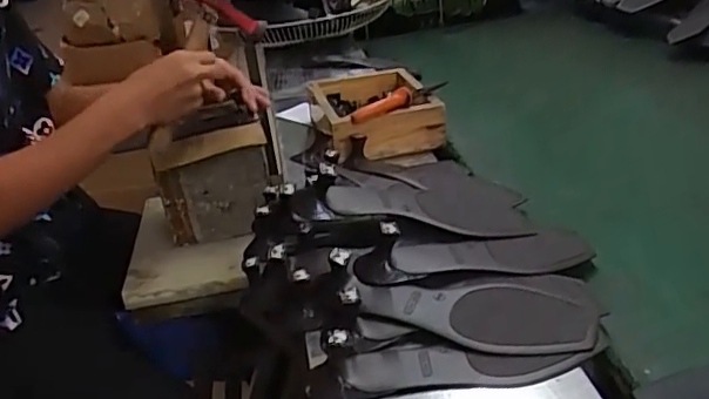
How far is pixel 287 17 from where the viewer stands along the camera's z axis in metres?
1.407

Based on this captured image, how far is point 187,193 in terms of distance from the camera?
92.4 centimetres

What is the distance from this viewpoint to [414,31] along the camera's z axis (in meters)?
1.813

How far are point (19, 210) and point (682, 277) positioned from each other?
2.321ft

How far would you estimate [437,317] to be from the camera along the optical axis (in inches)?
20.87

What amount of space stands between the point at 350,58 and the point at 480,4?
0.741 metres

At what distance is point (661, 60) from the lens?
1.224 m

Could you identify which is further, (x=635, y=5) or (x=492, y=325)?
(x=635, y=5)

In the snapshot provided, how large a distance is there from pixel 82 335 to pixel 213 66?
40.0 cm

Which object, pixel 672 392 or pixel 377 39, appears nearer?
pixel 672 392

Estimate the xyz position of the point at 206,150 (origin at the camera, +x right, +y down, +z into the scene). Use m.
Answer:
(-0.204, -0.067, 0.895)

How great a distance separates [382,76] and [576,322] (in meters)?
0.566

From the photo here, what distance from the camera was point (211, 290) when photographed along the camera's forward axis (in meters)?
0.866

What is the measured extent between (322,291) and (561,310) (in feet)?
0.648

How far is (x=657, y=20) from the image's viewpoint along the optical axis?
1352 millimetres

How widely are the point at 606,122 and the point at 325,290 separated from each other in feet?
2.154

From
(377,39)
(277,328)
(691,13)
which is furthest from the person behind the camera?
(377,39)

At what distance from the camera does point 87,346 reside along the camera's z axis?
0.875 metres

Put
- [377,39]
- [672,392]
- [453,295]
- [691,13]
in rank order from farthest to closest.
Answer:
[377,39], [691,13], [453,295], [672,392]

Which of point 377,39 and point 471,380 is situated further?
point 377,39

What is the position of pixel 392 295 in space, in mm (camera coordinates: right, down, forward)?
(32, 81, 550)

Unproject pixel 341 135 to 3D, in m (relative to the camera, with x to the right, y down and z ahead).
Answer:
(-0.017, -0.081, 0.828)

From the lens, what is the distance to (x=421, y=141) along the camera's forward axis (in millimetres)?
859
